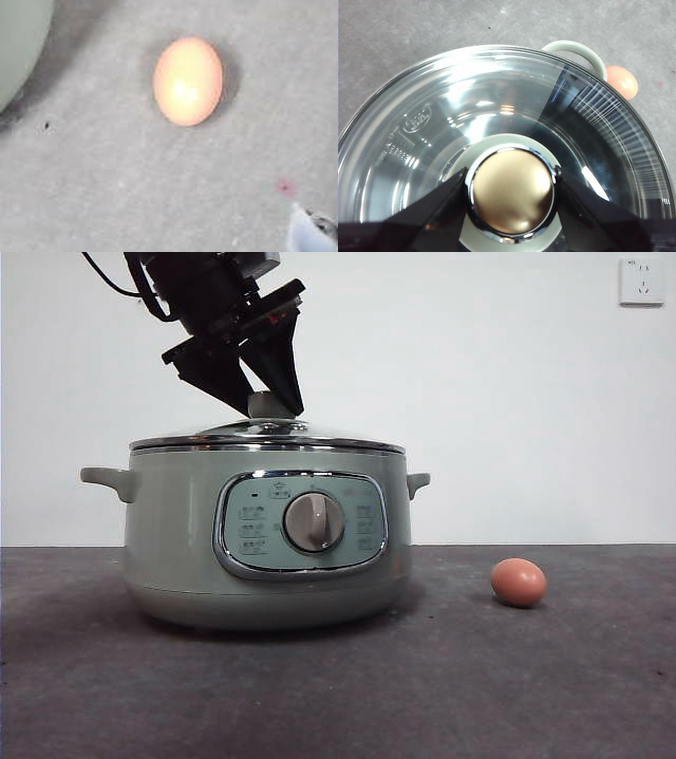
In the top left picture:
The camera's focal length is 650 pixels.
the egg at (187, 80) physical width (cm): 4
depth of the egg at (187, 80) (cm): 39
